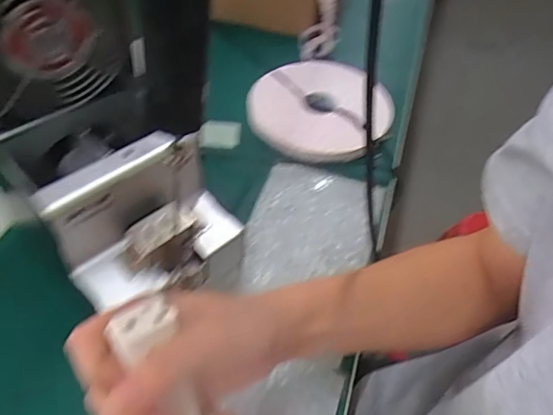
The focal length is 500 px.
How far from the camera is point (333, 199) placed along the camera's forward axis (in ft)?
1.759

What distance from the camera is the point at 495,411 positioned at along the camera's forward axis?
0.304 m

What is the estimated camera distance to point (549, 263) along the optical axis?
0.329 m

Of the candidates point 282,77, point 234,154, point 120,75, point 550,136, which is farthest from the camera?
point 282,77

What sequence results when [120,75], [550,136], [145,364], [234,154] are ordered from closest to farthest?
[145,364], [550,136], [120,75], [234,154]

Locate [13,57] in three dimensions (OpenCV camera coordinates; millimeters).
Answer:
(-172, -98, 327)

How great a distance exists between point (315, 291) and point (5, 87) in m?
0.254

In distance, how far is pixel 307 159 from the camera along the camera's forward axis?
0.567 meters

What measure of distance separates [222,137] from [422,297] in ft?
0.940

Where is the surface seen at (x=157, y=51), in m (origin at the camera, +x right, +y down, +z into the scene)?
(-0.097, -0.127, 0.404)

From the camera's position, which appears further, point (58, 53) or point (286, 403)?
point (286, 403)

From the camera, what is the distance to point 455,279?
409 millimetres

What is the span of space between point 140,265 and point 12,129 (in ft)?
0.442

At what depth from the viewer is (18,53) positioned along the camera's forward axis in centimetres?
32.9

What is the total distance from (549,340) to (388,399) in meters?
0.302

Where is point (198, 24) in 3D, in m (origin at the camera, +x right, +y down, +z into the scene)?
(-0.067, -0.159, 0.430)

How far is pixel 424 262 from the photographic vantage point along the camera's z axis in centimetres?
41.4

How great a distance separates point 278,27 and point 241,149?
22.8cm

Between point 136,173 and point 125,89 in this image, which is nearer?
point 136,173

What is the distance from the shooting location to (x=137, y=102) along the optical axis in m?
0.420

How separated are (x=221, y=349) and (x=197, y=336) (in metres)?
0.017

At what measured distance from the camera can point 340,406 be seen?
400mm

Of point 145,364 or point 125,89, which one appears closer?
point 145,364
